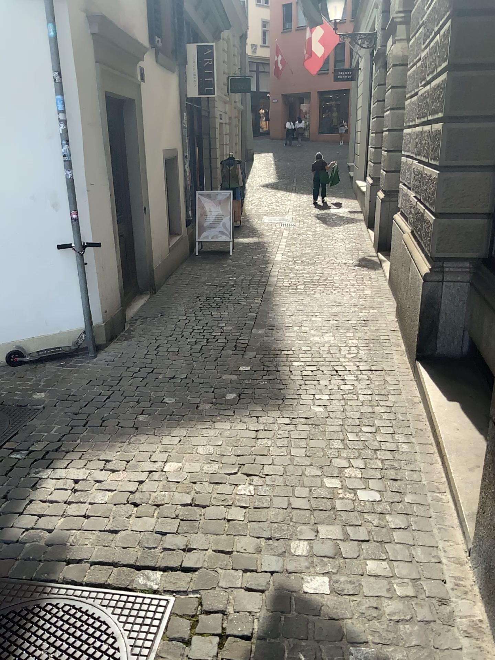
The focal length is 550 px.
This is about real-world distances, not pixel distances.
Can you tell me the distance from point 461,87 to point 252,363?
2.51m

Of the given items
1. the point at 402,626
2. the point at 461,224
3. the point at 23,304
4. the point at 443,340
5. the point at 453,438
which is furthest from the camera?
the point at 23,304

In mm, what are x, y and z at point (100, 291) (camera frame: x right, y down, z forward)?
(-1308, -282, 4914)

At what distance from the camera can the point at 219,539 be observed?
7.75 feet

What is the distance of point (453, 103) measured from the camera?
12.2ft

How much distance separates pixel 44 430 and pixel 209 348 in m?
1.79

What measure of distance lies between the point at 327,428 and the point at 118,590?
1.71m

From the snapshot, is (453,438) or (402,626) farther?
(453,438)

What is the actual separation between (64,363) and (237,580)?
291cm

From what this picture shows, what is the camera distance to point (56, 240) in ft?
14.7

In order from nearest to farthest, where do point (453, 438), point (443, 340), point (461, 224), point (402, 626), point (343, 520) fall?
1. point (402, 626)
2. point (343, 520)
3. point (453, 438)
4. point (461, 224)
5. point (443, 340)

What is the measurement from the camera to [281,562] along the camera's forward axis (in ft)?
7.27

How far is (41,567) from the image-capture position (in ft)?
7.19

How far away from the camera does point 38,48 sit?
13.4 ft

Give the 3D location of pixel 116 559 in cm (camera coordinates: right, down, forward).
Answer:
(-53, 96, 223)

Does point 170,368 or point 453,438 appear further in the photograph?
point 170,368

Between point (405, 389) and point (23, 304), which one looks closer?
point (405, 389)

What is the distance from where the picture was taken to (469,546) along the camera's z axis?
2.29m

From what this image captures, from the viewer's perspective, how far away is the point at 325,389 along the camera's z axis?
13.2ft

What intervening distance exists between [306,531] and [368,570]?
0.33 m

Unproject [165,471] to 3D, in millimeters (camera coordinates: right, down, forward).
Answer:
(-432, 790, 2904)

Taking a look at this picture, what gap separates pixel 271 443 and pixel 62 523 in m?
1.24

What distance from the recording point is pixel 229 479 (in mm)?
2826
